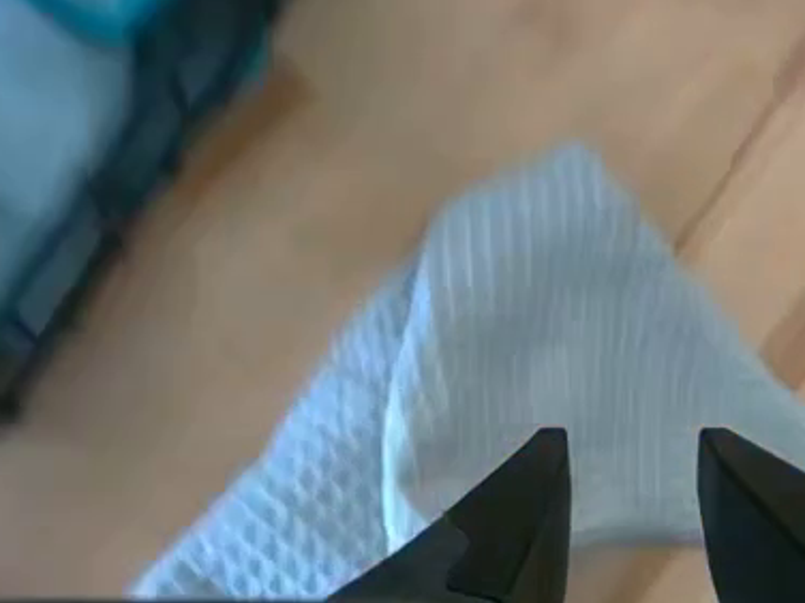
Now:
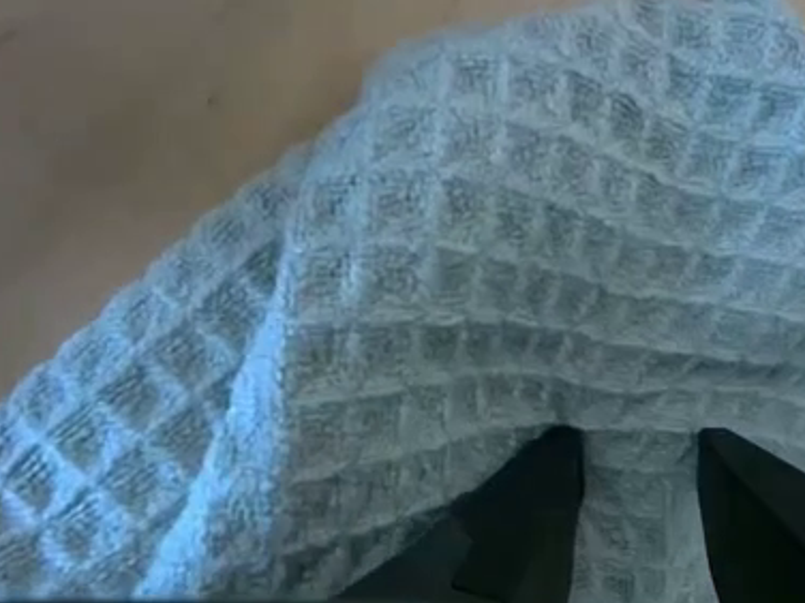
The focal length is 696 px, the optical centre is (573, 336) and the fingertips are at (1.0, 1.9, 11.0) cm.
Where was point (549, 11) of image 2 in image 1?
[496, 179]
